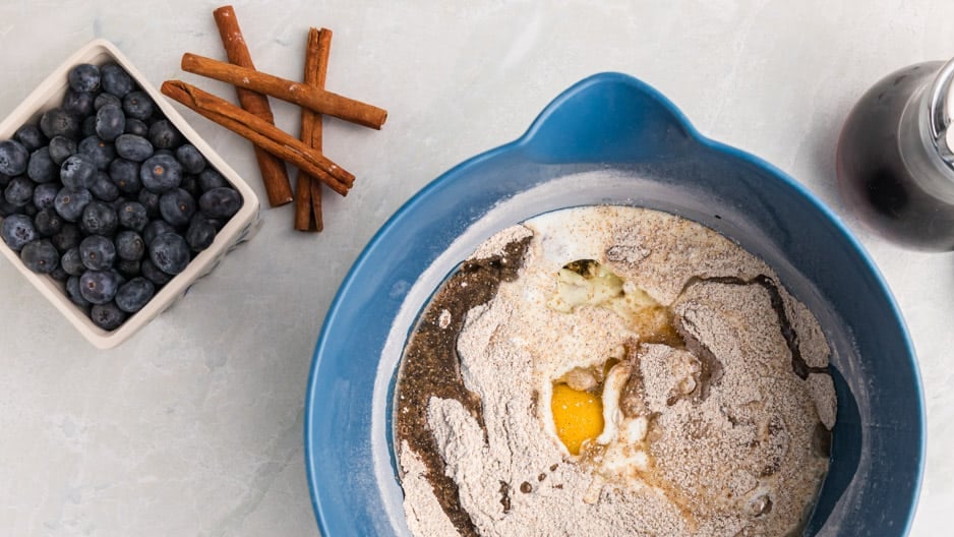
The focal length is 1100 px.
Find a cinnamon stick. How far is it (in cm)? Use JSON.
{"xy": [287, 91], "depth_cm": 43.1}
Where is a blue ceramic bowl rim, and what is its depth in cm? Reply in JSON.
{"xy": [700, 145], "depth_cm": 39.2}
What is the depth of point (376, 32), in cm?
44.3
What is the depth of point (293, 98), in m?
0.431
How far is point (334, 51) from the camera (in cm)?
44.4
